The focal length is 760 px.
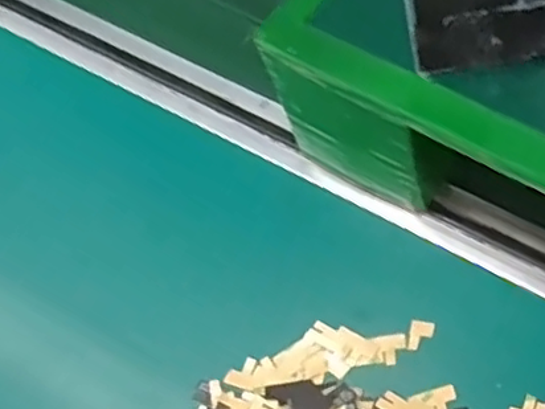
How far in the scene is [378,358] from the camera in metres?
0.421

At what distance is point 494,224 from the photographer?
462 mm

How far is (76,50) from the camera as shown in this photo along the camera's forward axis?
1.945 ft

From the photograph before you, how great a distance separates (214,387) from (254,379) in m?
0.023

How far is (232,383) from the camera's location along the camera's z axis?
17.02 inches

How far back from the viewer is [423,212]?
456mm

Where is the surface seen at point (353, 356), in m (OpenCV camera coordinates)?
(0.046, 0.086, 0.424)

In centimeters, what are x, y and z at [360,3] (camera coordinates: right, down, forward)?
(4.8, -10.2, 40.8)

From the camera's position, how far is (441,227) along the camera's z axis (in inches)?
17.92

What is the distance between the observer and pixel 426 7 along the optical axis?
395mm

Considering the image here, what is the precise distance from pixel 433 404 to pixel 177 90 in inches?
11.18

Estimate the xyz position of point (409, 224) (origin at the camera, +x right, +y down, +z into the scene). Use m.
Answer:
(0.084, 0.012, 0.460)

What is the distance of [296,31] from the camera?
1.336 feet

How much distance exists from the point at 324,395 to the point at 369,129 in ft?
0.484

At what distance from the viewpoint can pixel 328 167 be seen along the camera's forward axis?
0.486 meters
